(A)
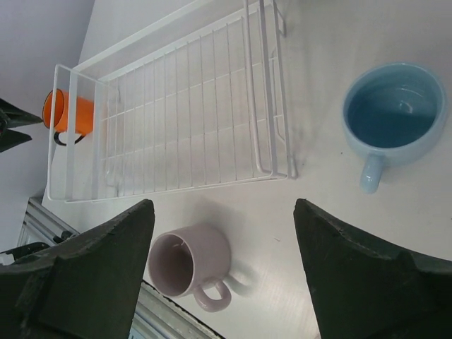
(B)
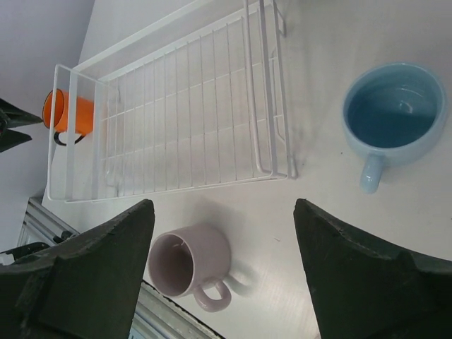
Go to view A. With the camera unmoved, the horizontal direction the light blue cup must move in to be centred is left.
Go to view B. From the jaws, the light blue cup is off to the right as seen in the photo.
